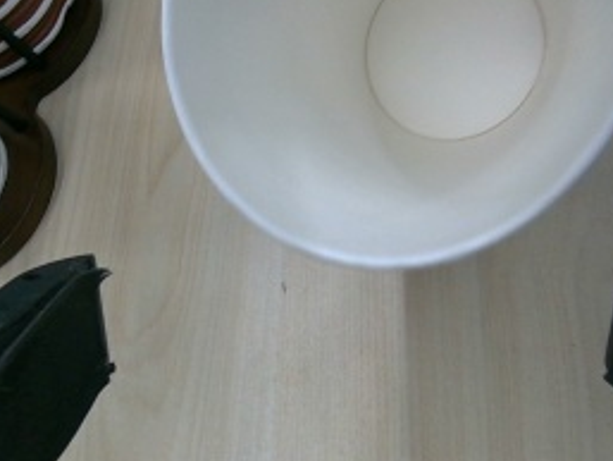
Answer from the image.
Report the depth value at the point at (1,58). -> Approximately 27.1 cm.
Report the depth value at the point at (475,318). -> Approximately 19.8 cm.
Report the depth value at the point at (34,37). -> Approximately 27.2 cm.
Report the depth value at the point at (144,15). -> Approximately 29.2 cm.
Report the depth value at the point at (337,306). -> Approximately 21.3 cm.
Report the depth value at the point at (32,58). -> Approximately 27.3 cm.
